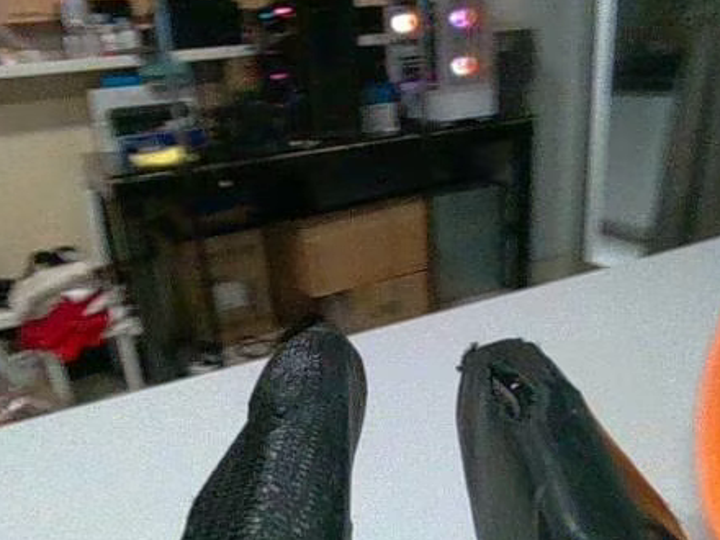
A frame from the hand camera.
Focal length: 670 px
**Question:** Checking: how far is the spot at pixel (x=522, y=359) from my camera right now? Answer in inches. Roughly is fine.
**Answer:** 3 in

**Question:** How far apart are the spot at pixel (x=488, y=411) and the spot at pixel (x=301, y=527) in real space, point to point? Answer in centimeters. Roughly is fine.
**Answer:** 3 cm

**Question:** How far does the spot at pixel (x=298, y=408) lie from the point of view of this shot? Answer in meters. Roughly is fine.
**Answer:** 0.07 m

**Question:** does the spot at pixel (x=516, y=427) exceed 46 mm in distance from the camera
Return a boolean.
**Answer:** True

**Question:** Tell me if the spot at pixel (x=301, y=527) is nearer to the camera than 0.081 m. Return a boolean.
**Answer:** True

